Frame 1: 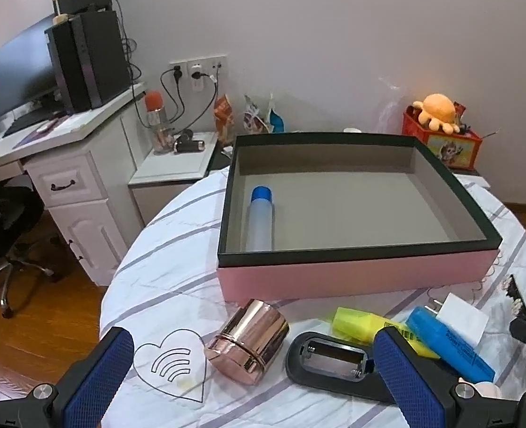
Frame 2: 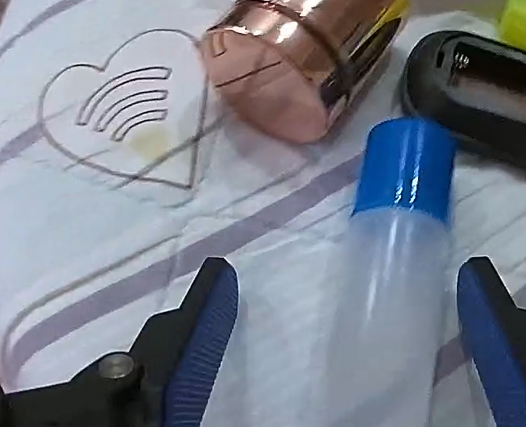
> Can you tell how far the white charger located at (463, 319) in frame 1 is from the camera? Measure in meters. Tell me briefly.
0.198 m or so.
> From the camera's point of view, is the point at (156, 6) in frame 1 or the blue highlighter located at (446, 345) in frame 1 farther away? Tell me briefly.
The point at (156, 6) in frame 1.
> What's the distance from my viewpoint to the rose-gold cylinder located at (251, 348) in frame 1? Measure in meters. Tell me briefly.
Somewhere near 0.180 m.
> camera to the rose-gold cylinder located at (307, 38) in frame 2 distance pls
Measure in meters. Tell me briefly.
0.121 m.
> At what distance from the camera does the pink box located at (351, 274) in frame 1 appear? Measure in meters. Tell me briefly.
Depth: 0.235 m.
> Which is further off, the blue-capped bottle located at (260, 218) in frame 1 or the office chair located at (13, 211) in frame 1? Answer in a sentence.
The office chair, it's more distant.
